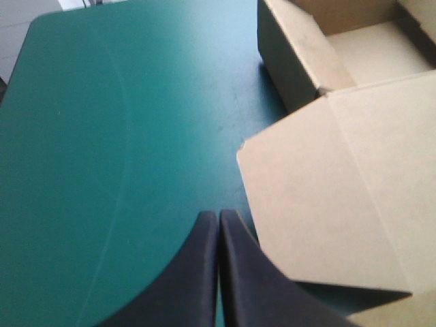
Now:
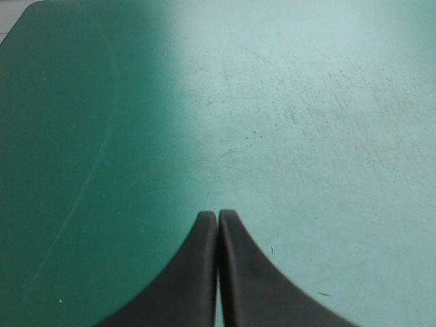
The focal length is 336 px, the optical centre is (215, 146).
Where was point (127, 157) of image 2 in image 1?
[146, 198]
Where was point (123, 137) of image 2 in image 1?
[140, 175]
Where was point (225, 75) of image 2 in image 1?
[234, 92]
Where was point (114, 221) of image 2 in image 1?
[139, 269]
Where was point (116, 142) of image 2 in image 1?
[133, 182]
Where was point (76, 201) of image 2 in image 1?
[104, 249]
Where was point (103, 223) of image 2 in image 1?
[130, 271]
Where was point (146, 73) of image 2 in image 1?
[156, 96]
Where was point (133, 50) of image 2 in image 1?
[140, 69]
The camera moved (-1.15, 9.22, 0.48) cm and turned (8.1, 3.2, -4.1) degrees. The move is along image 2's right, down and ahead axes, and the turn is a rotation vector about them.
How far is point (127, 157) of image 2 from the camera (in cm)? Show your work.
In image 1: (146, 198)
Lens distortion: small
With the camera's turn undone = (146, 198) rotated by (-8.1, -3.2, 4.1) degrees = (118, 243)
Disparity in y = 243 - 157 = 86 px
Pixels from centre = 243 - 146 = 97 px
Depth = (focal length * move down - pixels from centre * move ahead) / disparity = (336 * 9.22 - 97 * 0.48) / 86 = (3097.92 - 46.56) / 86 = 3051.36 / 86 = 35.5 cm
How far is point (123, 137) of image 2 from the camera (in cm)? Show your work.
In image 1: (140, 175)
Lens distortion: small
With the camera's turn undone = (140, 175) rotated by (-8.1, -3.2, 4.1) degrees = (114, 218)
Disparity in y = 218 - 137 = 81 px
Pixels from centre = 218 - 146 = 72 px
Depth = (focal length * move down - pixels from centre * move ahead) / disparity = (336 * 9.22 - 72 * 0.48) / 81 = (3097.92 - 34.56) / 81 = 3063.36 / 81 = 37.8 cm
